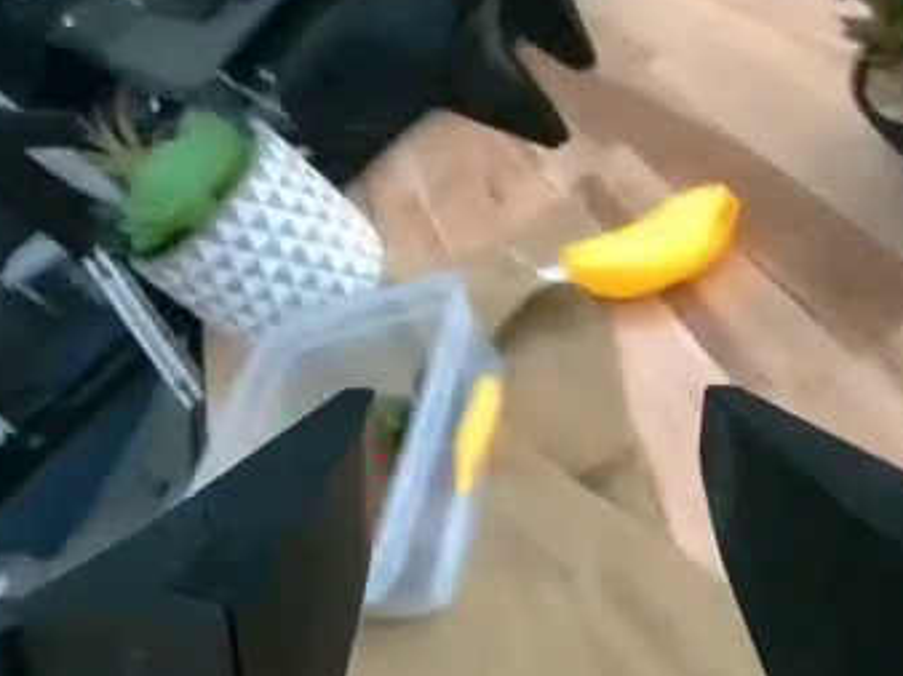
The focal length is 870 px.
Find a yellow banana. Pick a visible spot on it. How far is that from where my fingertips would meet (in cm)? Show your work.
Where the fingertips would meet: at (553, 422), depth ≈ 10.9 cm
Yellow banana: at (626, 263), depth ≈ 43.0 cm
Ahead = object depth − fingertip depth = 43.0 − 10.9 = 32.1 cm
Right of the fingertips ≈ 6.7 cm
Down from the fingertips ≈ -2.4 cm
Distance = √(ahead² + right² + down²) = √(32.1² + 6.7² + (-2.4)²) = 32.9 cm
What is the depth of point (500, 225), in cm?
56.1
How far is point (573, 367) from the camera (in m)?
0.439
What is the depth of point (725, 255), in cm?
42.8
